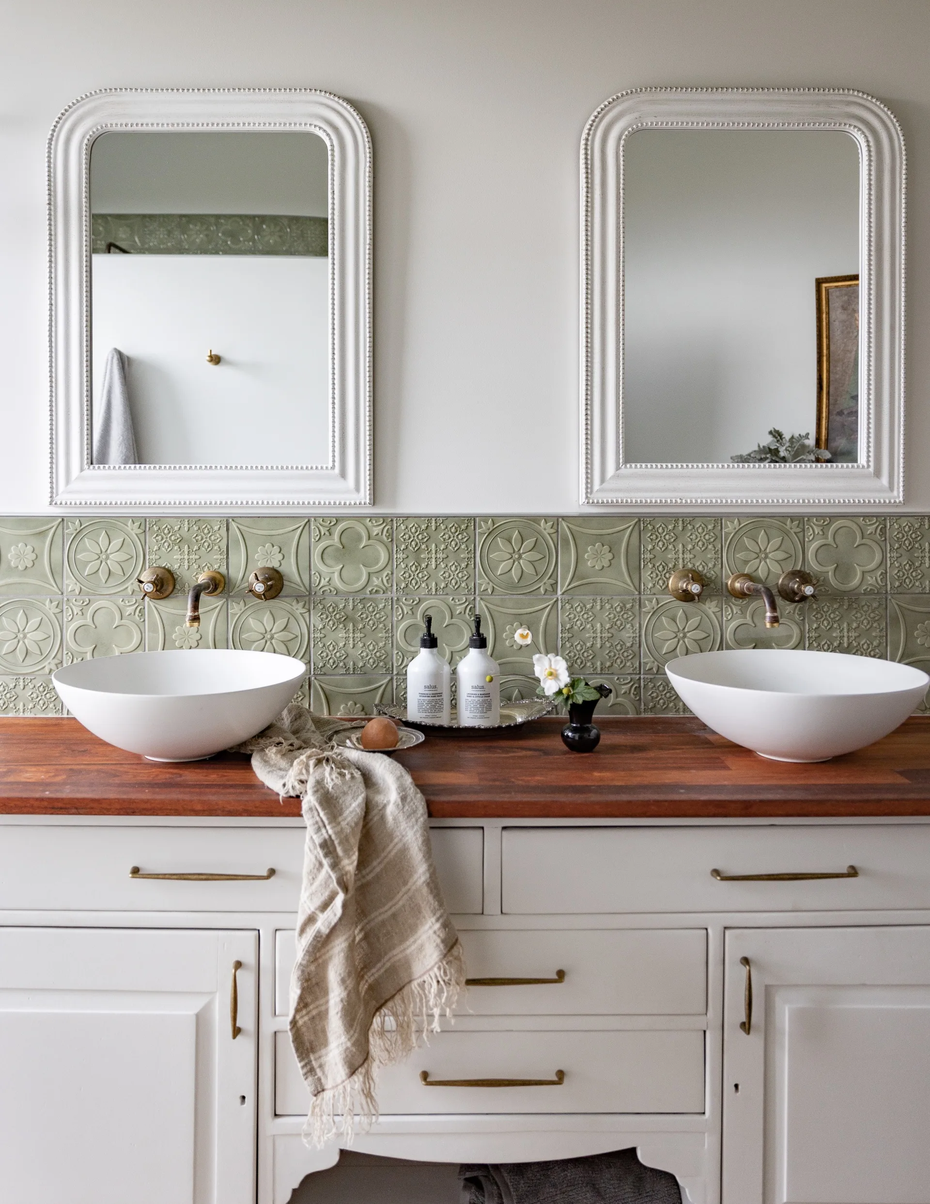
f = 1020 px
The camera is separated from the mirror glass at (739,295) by 1.866 m.
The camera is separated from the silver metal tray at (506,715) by 1.808 m.
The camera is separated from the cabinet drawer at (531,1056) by 1.448 m.
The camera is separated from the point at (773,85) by 1.864 m.
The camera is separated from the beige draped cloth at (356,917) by 1.385 m.
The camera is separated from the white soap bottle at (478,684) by 1.739 m.
